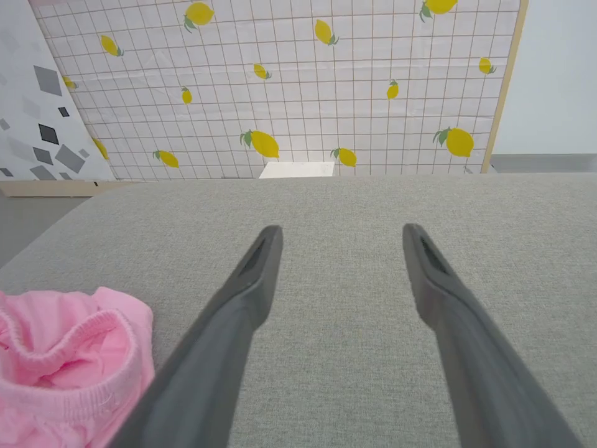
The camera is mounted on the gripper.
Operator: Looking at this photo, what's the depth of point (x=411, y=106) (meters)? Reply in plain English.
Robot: Depth: 0.740 m.
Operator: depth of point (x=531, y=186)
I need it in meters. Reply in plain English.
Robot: Its depth is about 0.347 m.
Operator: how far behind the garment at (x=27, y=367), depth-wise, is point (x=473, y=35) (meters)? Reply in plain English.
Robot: Looks like 0.439 m.
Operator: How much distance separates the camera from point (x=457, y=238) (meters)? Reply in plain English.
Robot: 0.289 m.
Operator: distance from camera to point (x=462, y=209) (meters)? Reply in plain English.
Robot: Maybe 0.326 m.
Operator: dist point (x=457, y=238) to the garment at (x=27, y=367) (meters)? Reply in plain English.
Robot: Roughly 0.332 m.
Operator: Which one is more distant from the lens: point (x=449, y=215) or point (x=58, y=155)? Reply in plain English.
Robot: Point (x=58, y=155) lies farther out.
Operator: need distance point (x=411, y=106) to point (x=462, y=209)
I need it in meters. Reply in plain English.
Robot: Estimated: 0.510 m.
